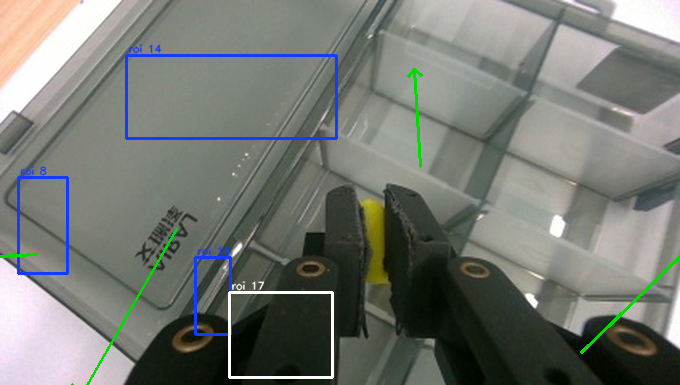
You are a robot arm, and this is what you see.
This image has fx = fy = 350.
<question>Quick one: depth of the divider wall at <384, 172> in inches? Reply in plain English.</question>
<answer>That's 5.5 inches.</answer>
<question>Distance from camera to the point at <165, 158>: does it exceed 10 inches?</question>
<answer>No</answer>
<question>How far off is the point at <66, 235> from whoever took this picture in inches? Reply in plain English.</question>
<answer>Maybe 6.3 inches.</answer>
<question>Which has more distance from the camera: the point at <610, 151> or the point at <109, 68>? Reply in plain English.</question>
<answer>The farther one is the point at <109, 68>.</answer>
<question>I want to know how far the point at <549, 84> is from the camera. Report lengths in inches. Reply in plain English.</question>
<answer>Maybe 7.0 inches.</answer>
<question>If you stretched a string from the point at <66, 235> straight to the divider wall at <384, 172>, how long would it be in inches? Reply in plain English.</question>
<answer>I get 5.8 inches.</answer>
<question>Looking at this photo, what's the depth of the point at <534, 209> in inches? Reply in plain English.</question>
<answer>6.3 inches from the camera.</answer>
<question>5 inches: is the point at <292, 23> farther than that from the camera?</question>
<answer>Yes</answer>
